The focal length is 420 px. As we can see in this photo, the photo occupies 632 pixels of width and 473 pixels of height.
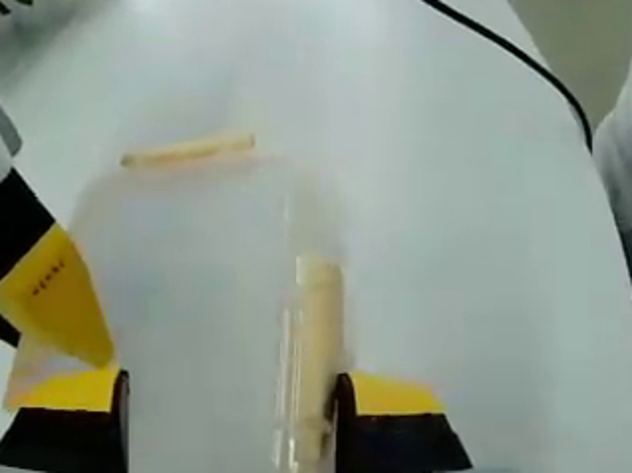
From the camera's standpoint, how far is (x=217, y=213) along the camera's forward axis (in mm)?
238

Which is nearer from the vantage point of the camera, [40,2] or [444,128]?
[444,128]

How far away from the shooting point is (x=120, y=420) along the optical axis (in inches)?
3.20

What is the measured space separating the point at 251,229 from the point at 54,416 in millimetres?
161

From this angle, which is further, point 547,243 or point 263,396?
point 547,243

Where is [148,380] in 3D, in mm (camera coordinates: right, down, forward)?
(-77, 72, 183)

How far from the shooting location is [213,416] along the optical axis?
171 millimetres

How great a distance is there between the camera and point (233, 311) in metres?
0.198

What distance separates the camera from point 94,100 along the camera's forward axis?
333 mm

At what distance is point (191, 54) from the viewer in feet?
1.096

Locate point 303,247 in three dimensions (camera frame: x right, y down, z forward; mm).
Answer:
(-7, 6, 218)

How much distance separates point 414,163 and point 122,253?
17.9 centimetres

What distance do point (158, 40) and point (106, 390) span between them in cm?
37.5

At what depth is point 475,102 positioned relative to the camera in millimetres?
247

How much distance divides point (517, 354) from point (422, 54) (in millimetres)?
211

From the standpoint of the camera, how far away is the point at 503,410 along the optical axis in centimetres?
16.2

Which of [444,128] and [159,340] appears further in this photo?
[444,128]
